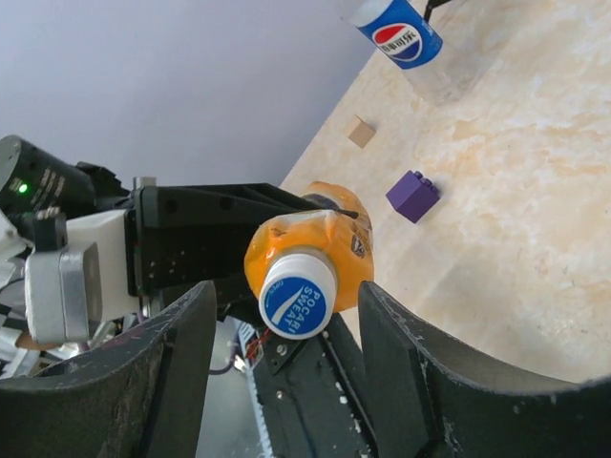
Q1. is the bottle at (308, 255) left or right of the purple cube at (412, 196) in this picture?
A1. Left.

Q2. Would you say the white-blue cap at (297, 298) is wider than 6 centimeters?
A2. No.

Q3. Tell me whether the white-blue cap at (297, 298) has to head closer to the camera or farther from the camera to reach the purple cube at (412, 196).
A3. Farther.

Q4. Compared with 2.3 centimeters, is the purple cube at (412, 196) narrower?
A4. No.

Q5. camera-relative depth of the purple cube at (412, 196) versus the bottle: farther or closer?
A5. Farther.

Q6. In the wrist camera image, does the purple cube at (412, 196) need to be moved right or left to be at the white-blue cap at (297, 298)?
A6. Left.

Q7. Ignoring horizontal offset, is the purple cube at (412, 196) down or up from the white-blue cap at (297, 298) in the frame?
A7. Up.

